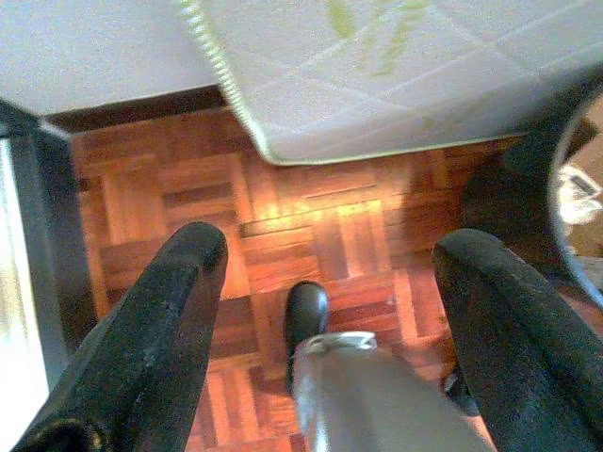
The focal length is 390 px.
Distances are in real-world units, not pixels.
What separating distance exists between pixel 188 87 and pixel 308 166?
9.13 inches

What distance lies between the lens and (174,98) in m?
0.62

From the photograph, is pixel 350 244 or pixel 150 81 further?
pixel 350 244

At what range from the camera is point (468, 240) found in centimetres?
9.0

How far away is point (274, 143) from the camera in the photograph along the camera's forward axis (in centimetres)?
48.4

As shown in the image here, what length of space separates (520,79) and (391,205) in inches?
12.25

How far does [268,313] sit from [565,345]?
625mm

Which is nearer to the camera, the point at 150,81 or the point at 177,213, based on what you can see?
the point at 150,81

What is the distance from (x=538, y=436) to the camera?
0.06m

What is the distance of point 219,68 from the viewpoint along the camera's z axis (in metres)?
0.26

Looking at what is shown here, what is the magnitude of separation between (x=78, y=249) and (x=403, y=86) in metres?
0.59

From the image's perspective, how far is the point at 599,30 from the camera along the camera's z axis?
0.993 ft

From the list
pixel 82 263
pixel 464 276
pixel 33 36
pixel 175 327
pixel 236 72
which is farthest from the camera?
pixel 82 263

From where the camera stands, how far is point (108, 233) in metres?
0.67

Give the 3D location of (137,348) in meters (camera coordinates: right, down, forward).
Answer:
(-0.025, 0.019, 0.058)

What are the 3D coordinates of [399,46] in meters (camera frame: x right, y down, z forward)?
(0.070, -0.129, 0.270)

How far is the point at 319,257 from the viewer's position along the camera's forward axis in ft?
2.17

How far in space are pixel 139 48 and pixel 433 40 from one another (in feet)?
1.17

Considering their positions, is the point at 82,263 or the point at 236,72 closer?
the point at 236,72

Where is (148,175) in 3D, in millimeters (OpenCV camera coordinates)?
(-271, -89, 669)

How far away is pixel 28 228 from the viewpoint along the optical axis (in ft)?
1.90

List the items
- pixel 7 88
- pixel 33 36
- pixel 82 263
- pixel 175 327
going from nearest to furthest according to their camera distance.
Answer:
pixel 175 327 < pixel 33 36 < pixel 7 88 < pixel 82 263
